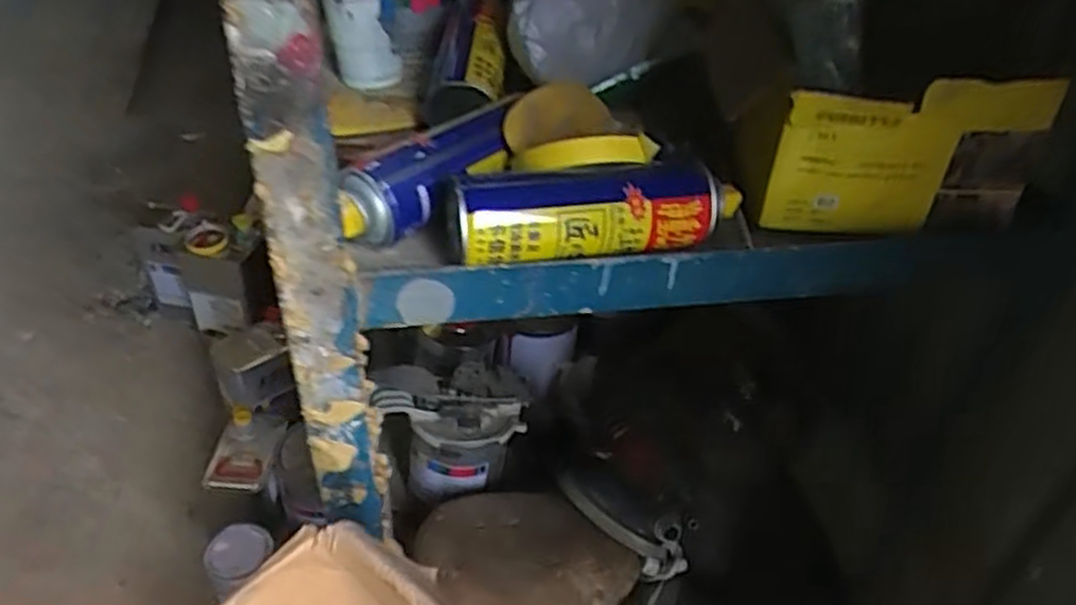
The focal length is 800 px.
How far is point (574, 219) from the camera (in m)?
0.45
